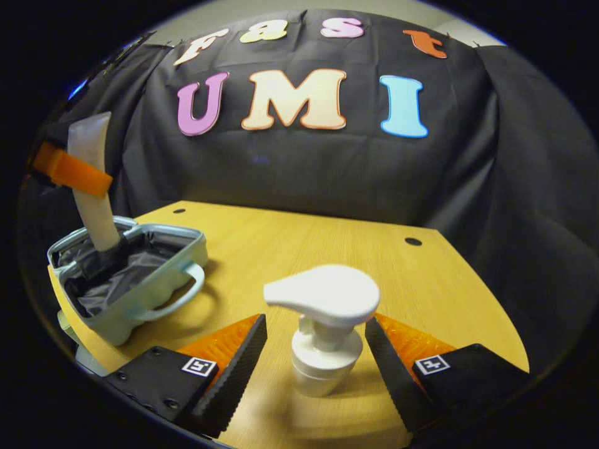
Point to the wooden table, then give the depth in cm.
(304, 243), 52 cm

